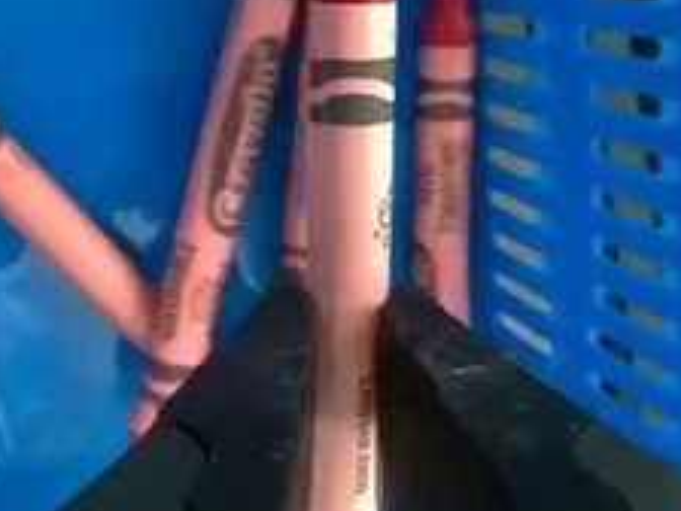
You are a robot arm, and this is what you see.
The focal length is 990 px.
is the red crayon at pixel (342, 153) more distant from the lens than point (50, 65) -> No
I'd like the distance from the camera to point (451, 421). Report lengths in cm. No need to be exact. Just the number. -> 8
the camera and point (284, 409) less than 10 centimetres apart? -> Yes
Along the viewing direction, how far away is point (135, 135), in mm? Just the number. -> 146
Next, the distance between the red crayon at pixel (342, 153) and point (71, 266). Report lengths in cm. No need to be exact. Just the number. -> 6
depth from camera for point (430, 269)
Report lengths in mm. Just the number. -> 157
